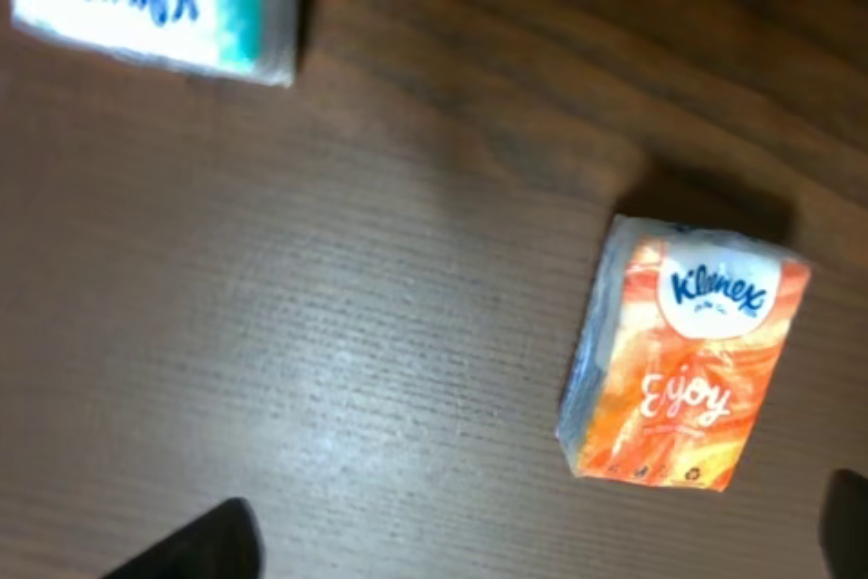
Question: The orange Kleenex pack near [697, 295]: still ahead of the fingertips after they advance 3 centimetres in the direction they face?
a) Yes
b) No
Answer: a

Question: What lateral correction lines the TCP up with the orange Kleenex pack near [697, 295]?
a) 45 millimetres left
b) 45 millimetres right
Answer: b

